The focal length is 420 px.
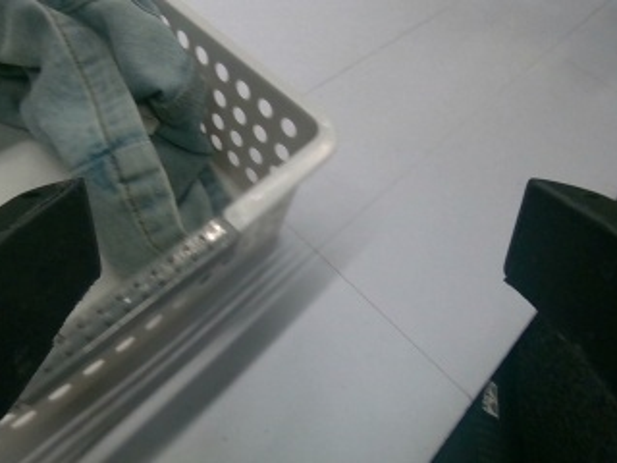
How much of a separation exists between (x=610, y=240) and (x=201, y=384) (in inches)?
6.58

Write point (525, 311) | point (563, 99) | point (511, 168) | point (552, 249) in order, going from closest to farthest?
1. point (552, 249)
2. point (525, 311)
3. point (511, 168)
4. point (563, 99)

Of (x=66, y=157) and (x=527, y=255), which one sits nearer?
(x=527, y=255)

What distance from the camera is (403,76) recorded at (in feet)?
1.07

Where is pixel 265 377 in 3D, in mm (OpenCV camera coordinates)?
(-21, 68, 195)

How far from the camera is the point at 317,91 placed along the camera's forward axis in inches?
11.85

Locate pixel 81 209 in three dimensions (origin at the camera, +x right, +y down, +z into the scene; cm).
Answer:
(-4.4, -0.4, 7.7)

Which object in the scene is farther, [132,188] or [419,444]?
[419,444]

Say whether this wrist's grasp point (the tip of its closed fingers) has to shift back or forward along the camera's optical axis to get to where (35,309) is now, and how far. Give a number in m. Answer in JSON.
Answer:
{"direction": "back", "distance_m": 0.043}

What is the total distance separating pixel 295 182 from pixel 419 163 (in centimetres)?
15.5

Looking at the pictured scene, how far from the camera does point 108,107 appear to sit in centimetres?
18.1

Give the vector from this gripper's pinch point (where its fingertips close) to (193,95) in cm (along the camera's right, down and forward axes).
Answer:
(-4.9, -5.9, 8.3)

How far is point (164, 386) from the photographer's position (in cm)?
18.4

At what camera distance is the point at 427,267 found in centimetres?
24.4

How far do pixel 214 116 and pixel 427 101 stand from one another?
0.568ft

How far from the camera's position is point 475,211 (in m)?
0.27

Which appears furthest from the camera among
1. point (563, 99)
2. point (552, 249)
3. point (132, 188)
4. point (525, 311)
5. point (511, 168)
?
point (563, 99)

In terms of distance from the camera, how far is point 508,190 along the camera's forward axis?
11.26 inches

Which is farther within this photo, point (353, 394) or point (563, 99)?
point (563, 99)

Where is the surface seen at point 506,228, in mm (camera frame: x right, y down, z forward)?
(121, -2, 269)

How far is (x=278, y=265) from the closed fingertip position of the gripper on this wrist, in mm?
122

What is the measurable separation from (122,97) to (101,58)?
3.1cm

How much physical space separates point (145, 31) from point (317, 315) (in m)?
0.16

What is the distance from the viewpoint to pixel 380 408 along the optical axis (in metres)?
0.20

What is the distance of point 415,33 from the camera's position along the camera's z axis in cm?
35.8

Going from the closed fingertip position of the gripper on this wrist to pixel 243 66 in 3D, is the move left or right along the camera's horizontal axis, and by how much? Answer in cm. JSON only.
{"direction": "left", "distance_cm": 2.4}

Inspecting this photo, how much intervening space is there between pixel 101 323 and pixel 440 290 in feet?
0.60
